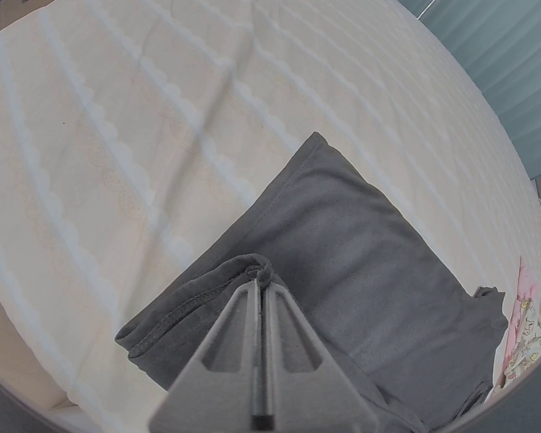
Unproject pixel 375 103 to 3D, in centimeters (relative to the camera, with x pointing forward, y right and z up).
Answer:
(29.0, 16.8, 17.1)

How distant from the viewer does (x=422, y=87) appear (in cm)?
37.5

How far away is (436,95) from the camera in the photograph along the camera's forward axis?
0.396m

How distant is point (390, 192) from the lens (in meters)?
0.258

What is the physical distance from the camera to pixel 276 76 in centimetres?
23.6

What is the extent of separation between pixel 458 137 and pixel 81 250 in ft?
2.182

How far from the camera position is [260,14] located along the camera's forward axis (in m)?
0.256

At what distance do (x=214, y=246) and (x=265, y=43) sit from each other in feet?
0.916

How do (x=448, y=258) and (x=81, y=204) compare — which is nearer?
(x=81, y=204)

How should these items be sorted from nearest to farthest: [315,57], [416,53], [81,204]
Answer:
[81,204], [315,57], [416,53]

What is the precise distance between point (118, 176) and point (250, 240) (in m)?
0.127

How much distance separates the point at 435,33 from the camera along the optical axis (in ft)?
2.515

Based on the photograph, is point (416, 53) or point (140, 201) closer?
point (140, 201)

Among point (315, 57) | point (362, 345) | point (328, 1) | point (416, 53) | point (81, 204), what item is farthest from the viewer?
point (416, 53)

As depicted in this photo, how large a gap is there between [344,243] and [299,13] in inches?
16.26

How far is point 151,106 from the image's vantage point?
177 millimetres

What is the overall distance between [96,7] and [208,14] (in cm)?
17.6

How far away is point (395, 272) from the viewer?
22.8 cm

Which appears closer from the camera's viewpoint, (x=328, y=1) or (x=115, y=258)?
(x=115, y=258)

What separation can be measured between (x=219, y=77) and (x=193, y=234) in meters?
0.171

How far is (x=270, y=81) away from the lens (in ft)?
0.757

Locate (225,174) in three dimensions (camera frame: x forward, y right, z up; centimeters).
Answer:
(19.3, -4.1, 3.7)

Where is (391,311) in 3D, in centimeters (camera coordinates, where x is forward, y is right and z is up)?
(21.8, 13.3, -10.8)
